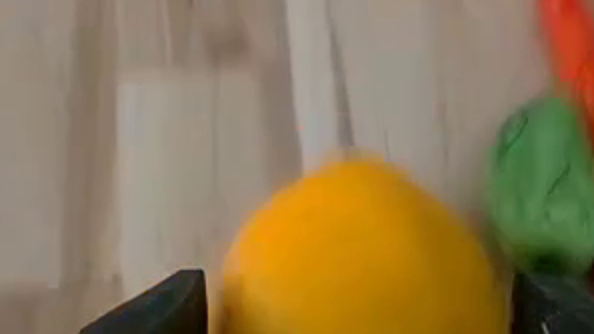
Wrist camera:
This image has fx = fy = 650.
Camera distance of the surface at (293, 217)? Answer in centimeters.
11.0
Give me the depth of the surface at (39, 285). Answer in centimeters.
15.1
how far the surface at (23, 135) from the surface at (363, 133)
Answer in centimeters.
8.4
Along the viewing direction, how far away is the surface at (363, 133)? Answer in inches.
6.1
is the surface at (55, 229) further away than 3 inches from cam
yes
